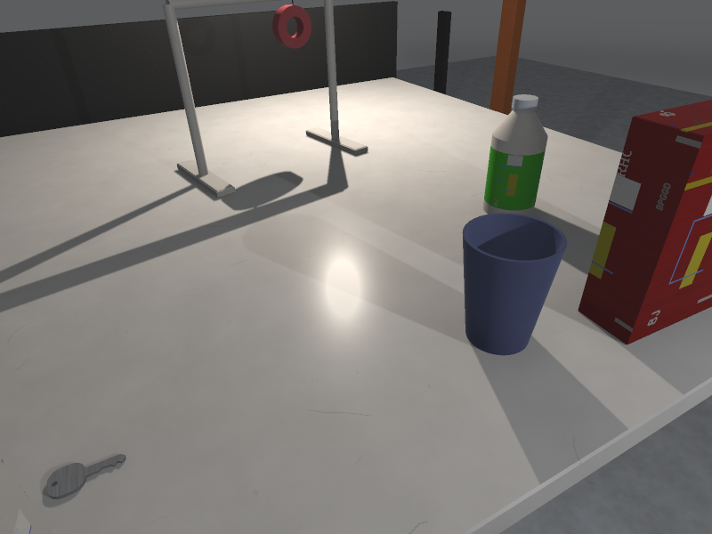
Using depth, how far is the key at column 76, row 476 from the bottle at column 515, row 160?
A: 239 cm
B: 27 cm
C: 56 cm
D: 116 cm
C
please estimate depth for the bottle at column 515, row 160
A: 97 cm
B: 61 cm
B
Looking at this photo, is the cup at column 507, row 283 farther from the camera than pixel column 163, row 157?
A: No
B: Yes
A
Is the key at column 76, row 476 nearer the camera than pixel column 217, row 157 is?
A: No
B: Yes
B
